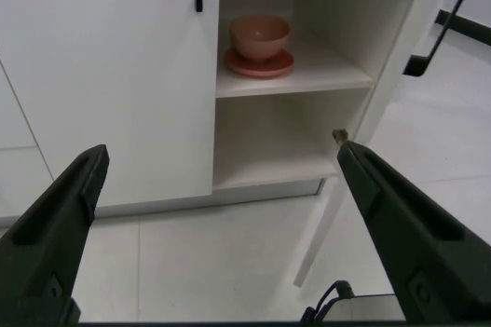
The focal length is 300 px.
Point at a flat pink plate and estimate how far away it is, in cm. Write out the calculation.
Pixel: (259, 67)
Endpoints: (226, 64), (293, 64)
Span in the image = 293 - 226 = 67 px
True span ~ 15.7 cm
Distance from the camera = focal length * true span / span in the image = 300 * 15.7 / 67 = 70.3 cm
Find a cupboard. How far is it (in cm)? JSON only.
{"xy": [298, 112], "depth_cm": 105.5}
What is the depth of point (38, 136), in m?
0.639
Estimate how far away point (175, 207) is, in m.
0.910
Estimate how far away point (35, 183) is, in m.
0.719
